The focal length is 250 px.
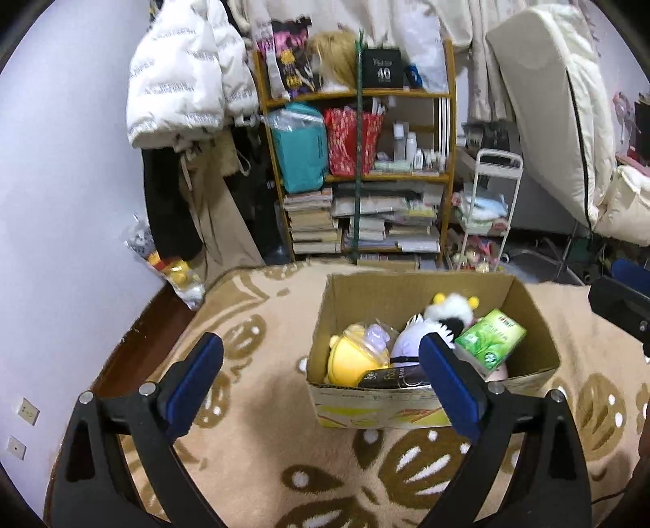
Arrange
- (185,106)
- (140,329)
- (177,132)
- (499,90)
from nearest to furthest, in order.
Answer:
(185,106) < (177,132) < (499,90) < (140,329)

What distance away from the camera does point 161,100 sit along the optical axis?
0.423 metres

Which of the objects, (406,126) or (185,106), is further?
(406,126)

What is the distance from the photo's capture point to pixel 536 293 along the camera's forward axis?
35.2 cm

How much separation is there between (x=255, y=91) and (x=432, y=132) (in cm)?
75.9

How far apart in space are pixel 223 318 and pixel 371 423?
30.9 cm

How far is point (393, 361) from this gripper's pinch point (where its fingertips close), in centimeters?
15.2

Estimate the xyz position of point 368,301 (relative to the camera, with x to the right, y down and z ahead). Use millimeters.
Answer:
(57, 45, 300)

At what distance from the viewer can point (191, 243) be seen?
0.880m

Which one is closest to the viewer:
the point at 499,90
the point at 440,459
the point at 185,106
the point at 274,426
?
the point at 440,459

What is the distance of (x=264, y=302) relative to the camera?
428 mm

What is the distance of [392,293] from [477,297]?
0.114m

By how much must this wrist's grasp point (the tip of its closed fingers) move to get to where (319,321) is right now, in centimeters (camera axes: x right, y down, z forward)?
(-0.2, 1.8, 10.1)

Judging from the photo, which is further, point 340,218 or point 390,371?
point 340,218

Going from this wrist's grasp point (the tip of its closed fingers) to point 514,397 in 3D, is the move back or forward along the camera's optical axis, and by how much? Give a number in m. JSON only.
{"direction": "back", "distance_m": 0.075}

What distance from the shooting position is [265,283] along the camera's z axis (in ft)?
1.569

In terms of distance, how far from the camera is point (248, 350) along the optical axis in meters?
0.340

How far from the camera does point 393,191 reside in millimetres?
972

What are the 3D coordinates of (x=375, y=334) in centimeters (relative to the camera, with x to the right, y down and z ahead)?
(6.0, 7.7, 26.9)

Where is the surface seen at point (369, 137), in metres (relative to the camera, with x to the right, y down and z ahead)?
(0.170, -0.450, 0.792)

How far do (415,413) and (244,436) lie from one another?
0.636ft

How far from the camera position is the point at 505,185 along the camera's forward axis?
2.827ft

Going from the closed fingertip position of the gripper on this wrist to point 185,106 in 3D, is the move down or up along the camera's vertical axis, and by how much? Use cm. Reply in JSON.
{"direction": "up", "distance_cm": 43.3}

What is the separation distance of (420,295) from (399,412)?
14.4 cm

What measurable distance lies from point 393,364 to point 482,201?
0.809m

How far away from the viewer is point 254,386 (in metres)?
0.292
